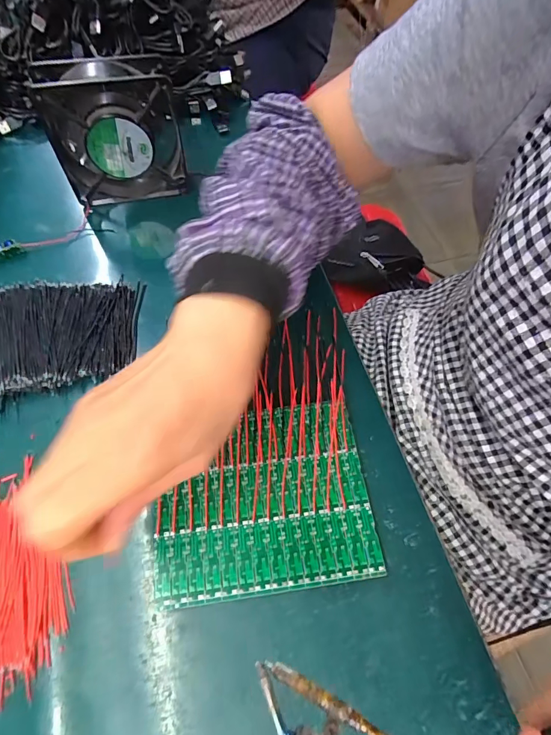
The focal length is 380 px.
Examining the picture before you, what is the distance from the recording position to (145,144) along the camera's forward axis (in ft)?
1.236

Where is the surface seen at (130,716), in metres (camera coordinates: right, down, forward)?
(-0.085, 0.206, 0.226)

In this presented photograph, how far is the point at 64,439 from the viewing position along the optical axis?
6.82 inches

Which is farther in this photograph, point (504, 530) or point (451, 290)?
point (451, 290)

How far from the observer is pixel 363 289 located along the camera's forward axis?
0.640 meters

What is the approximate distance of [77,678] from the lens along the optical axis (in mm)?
235

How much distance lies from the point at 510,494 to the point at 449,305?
0.179 metres

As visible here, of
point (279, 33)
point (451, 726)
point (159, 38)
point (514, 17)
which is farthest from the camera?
point (279, 33)

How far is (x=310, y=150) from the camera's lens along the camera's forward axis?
10.99 inches

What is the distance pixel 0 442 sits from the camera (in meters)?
0.302

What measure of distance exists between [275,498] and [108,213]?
1.205 feet

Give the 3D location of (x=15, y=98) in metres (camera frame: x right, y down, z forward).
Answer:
(-0.323, -0.334, 0.477)

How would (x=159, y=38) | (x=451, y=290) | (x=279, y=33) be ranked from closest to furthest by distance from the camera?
(x=451, y=290) < (x=159, y=38) < (x=279, y=33)

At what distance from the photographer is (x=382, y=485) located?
292 millimetres

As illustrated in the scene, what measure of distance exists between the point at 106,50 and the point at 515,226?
1.611 ft

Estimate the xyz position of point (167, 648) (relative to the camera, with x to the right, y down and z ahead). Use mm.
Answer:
(-68, 178, 242)

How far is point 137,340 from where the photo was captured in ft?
1.124

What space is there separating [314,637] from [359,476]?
0.106 metres

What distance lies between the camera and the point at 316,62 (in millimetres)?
959

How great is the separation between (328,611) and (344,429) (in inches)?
4.85

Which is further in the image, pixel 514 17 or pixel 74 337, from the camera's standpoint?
pixel 74 337

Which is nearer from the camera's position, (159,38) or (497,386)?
(497,386)

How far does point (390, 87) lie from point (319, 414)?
0.227 metres
